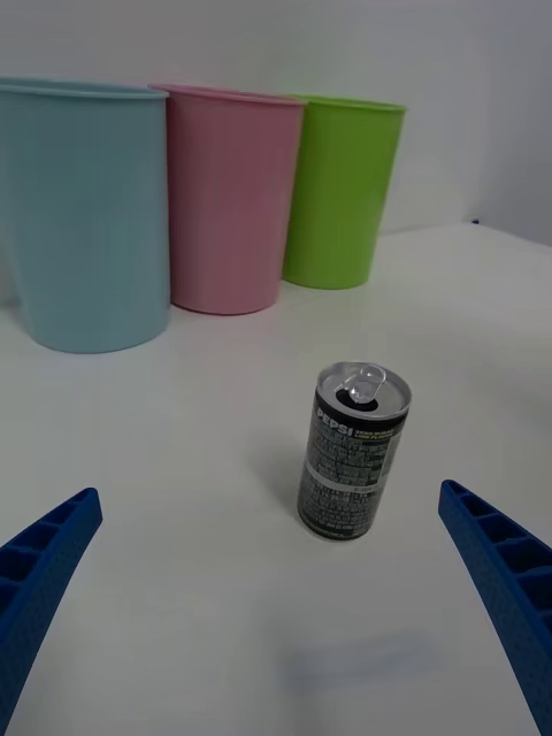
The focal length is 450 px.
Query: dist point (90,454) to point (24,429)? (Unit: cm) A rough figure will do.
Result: 6 centimeters
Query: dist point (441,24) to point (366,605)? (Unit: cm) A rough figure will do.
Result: 81 centimeters
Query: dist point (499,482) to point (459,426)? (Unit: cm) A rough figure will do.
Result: 7 centimeters
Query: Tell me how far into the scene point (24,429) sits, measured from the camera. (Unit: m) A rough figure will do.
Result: 0.35 meters
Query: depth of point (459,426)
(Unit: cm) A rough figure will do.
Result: 39 centimeters
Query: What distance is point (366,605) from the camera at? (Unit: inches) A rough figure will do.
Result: 10 inches
